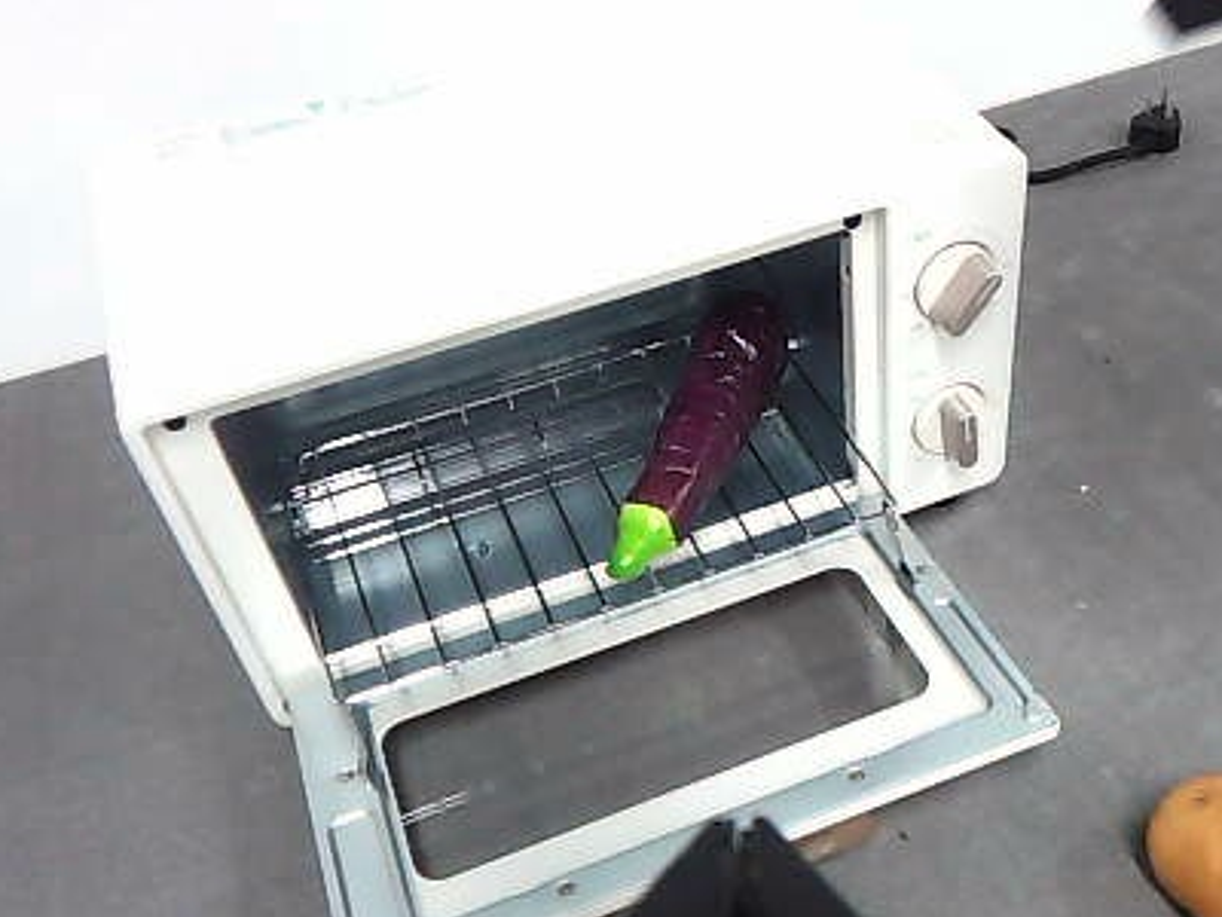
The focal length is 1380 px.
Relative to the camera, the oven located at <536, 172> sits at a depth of 0.571 m.
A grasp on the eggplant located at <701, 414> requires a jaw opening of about 0.037 m.
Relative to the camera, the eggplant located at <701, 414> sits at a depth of 0.611 m.
